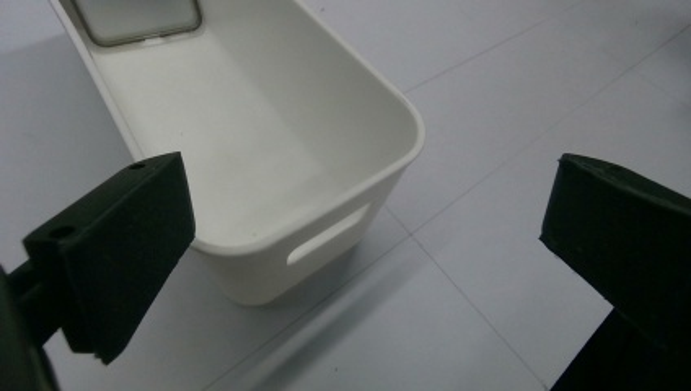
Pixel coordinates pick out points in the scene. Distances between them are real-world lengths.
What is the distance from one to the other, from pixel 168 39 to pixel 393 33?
0.614 ft

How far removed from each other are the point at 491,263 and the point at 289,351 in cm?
13.0

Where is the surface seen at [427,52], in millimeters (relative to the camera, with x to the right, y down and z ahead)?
(72, -126, 310)

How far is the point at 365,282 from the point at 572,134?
0.217 m

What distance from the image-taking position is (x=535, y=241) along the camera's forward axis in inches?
9.02

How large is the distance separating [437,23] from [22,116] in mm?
333

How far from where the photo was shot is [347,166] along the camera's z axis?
201 millimetres

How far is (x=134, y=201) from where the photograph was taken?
6.8 centimetres

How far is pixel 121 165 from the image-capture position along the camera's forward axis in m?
0.215

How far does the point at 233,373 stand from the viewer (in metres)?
0.168

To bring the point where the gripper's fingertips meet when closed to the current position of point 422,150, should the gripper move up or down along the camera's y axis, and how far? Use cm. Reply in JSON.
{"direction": "up", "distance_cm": 2.8}

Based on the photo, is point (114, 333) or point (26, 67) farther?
point (26, 67)

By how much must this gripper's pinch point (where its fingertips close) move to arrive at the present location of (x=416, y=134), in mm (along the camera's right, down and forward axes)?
(23, -19, 29)

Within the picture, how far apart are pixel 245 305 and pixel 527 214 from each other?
189 mm

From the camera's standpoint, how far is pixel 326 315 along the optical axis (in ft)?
0.615

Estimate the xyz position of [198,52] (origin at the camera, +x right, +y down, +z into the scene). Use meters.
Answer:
(-0.112, -0.108, 0.267)

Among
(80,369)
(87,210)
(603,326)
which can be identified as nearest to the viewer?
(87,210)

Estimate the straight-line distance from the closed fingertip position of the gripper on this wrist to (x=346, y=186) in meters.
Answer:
0.106

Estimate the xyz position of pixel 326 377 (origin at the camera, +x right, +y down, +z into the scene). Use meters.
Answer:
(-0.009, 0.089, 0.173)

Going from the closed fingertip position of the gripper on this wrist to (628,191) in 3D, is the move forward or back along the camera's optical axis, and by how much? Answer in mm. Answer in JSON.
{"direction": "back", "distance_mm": 39}

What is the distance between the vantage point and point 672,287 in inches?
2.50

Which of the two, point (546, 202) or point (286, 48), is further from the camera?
point (546, 202)

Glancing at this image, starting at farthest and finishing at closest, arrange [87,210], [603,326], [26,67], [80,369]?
[26,67] > [603,326] > [80,369] > [87,210]

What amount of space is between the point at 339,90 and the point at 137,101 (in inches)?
6.00

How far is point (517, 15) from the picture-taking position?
36.2 cm

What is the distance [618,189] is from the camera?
71 mm

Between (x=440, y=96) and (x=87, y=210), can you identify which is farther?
(x=440, y=96)
